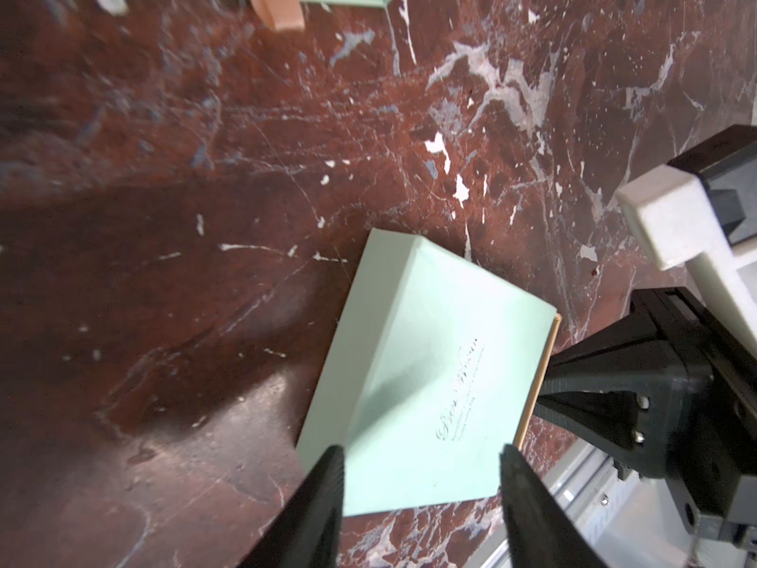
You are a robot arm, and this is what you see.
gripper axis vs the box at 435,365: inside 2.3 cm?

Yes

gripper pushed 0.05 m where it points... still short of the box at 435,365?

No

